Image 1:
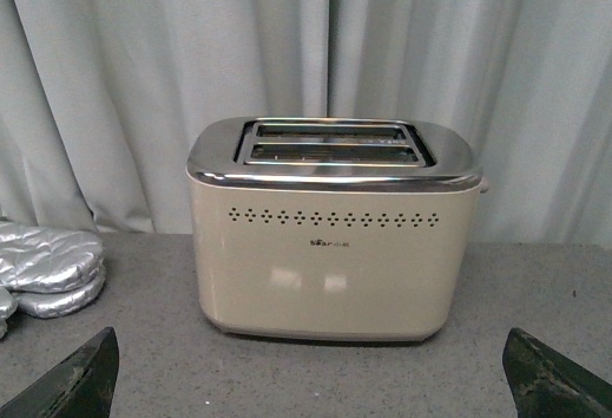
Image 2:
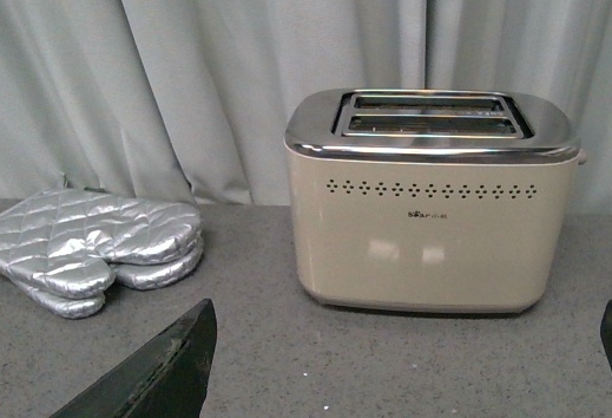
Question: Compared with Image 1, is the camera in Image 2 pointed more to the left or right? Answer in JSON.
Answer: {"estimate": "left"}

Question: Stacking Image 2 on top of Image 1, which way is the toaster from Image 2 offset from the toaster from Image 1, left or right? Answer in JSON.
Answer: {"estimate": "right"}

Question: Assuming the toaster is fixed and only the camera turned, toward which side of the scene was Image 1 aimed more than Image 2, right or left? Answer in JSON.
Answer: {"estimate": "right"}

